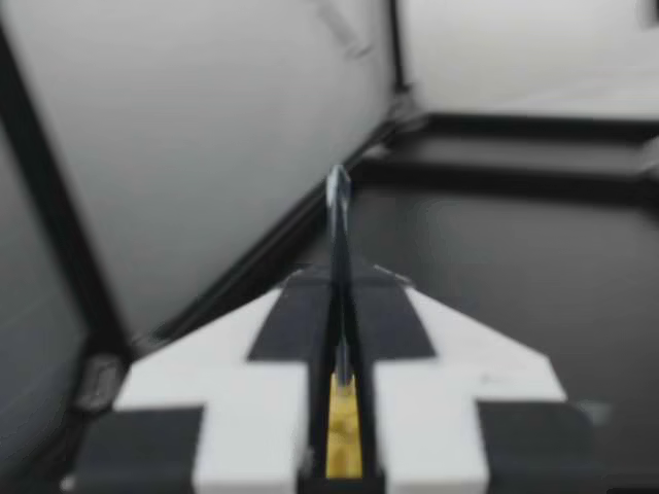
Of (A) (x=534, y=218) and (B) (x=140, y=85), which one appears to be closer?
(B) (x=140, y=85)

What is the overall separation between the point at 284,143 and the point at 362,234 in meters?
0.122

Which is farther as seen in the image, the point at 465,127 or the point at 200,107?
the point at 465,127

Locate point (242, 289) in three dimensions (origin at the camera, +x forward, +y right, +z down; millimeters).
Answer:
(582, -95, 41)

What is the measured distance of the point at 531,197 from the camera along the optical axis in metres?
0.668

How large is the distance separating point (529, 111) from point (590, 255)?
0.372 meters

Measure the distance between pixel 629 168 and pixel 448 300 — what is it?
30.5cm

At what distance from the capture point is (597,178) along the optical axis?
664 mm

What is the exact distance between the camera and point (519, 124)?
0.834 metres

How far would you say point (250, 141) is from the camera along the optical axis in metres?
0.610

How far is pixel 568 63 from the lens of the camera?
857 millimetres

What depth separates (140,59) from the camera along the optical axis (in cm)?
47.6

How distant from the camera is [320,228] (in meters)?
0.670

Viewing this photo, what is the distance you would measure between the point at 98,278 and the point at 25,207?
0.070 meters

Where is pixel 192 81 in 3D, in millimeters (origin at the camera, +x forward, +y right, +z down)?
(528, -127, -130)

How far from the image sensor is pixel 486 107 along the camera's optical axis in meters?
0.914

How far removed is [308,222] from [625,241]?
30.0cm

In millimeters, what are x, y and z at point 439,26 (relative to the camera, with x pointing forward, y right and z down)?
(869, 118, -288)

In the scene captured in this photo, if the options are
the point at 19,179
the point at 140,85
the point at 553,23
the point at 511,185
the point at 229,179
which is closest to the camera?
the point at 19,179

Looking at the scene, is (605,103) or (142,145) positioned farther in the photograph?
(605,103)

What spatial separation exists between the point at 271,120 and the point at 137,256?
8.30 inches

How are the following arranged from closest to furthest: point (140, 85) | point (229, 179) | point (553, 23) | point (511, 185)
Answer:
point (140, 85)
point (229, 179)
point (511, 185)
point (553, 23)

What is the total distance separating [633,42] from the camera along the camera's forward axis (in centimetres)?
82.6
